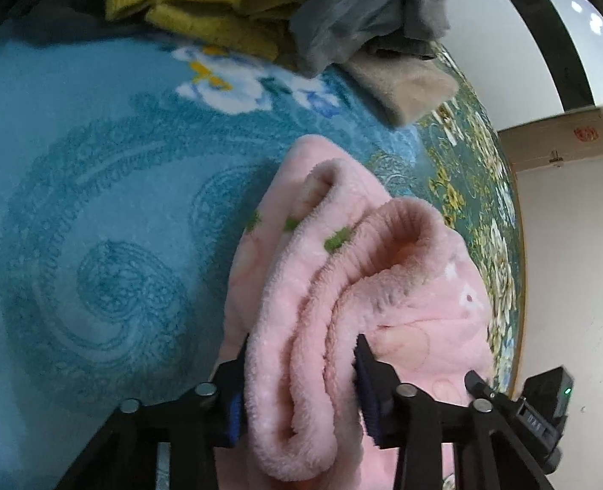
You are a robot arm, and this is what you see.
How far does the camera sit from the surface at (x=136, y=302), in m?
~0.119m.
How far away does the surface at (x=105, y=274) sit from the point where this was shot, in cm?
~11.1cm.
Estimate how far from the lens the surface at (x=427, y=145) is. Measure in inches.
~14.0in.
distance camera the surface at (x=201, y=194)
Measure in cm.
~15.3cm.
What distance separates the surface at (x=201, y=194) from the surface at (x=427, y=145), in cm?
~35.2cm.
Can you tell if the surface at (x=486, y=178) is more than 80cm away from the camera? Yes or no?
No.
